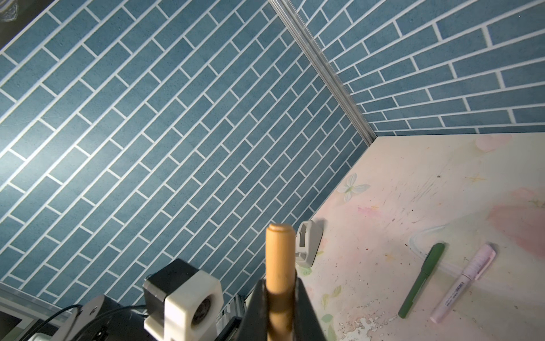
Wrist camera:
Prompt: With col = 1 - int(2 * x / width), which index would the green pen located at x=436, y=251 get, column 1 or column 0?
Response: column 0

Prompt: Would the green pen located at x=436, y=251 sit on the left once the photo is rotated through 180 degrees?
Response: yes

